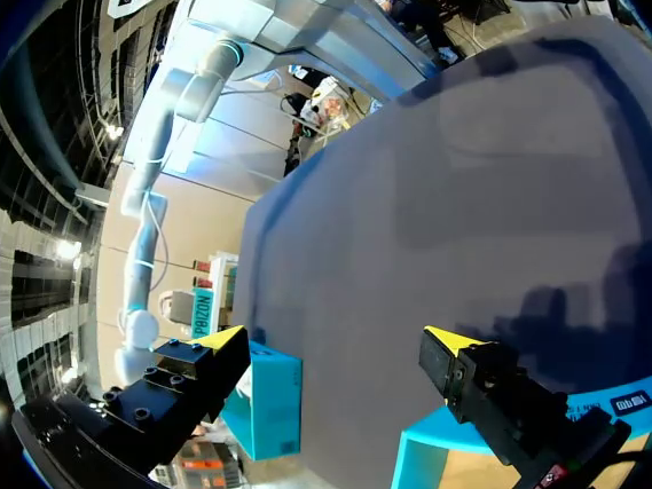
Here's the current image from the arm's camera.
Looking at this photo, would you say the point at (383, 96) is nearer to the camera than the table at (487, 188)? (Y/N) N.
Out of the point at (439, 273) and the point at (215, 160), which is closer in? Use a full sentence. Weighing the point at (439, 273) against the point at (215, 160) for camera distance, the nearer is the point at (439, 273).
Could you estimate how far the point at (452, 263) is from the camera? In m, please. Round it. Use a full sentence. Seen from the camera, the point at (452, 263) lies at a depth of 0.3 m.
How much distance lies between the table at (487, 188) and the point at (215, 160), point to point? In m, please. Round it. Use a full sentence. The 3D distance between the table at (487, 188) and the point at (215, 160) comes to 2.5 m.
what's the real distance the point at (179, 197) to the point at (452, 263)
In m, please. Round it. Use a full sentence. From the point at (179, 197) to the point at (452, 263) it is 2.3 m.
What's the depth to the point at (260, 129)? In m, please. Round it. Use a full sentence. The point at (260, 129) lies at roughly 2.6 m from the camera.
